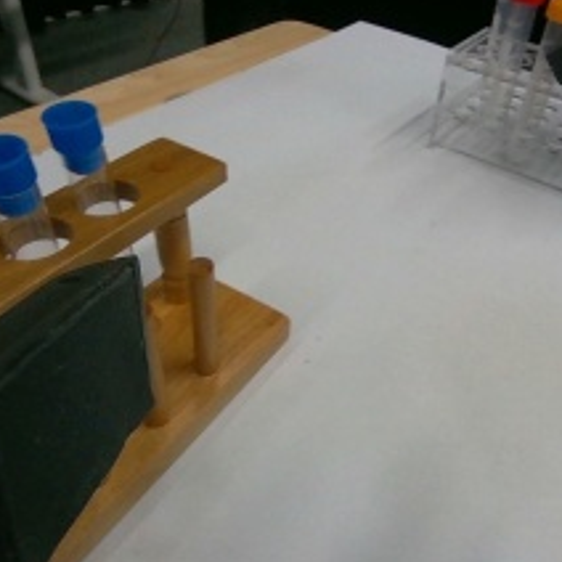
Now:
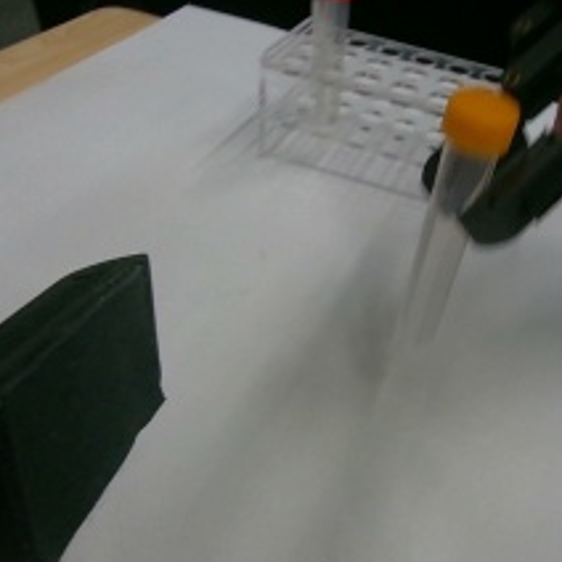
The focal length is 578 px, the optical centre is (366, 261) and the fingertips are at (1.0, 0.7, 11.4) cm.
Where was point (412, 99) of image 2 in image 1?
out of view
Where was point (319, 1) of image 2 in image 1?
[503, 9]
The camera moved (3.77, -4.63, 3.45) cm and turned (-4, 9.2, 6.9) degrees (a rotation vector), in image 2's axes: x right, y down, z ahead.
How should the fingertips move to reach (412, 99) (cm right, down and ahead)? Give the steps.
Same point in image 1: out of view, so can't triangulate
Estimated depth ~ 34.5 cm
Right of the camera = (x - centre x) * depth / focal length = (412 - 366) * 34.5 / 578 = 2.7 cm
Down from the camera = (y - centre y) * depth / focal length = (99 - 261) * 34.5 / 578 = -9.7 cm
Offset = (right, down, depth) - fingertips = (2.7, -9.7, 34.5) - (1.0, 0.7, 11.4) = (1.7, -10.4, 23.1) cm
Is that point where the fingertips would close? no
